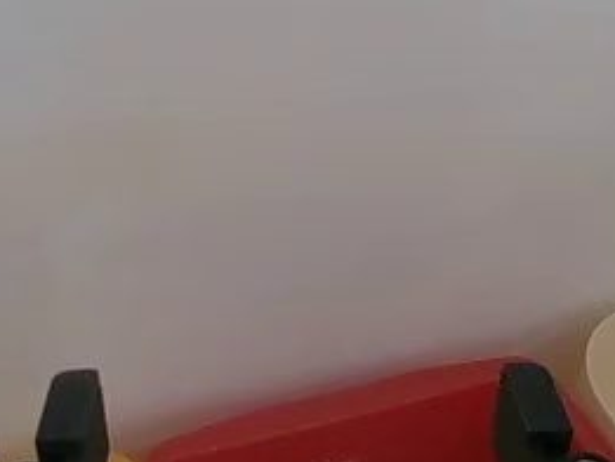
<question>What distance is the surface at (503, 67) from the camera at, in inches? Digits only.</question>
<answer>14.0</answer>
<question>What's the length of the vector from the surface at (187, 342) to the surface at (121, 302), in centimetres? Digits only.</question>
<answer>3.5</answer>
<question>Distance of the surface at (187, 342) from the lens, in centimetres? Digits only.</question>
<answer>35.8</answer>
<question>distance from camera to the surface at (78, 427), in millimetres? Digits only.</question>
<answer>155</answer>
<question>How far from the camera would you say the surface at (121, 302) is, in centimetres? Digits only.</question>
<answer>33.6</answer>
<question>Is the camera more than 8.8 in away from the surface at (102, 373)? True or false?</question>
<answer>True.</answer>
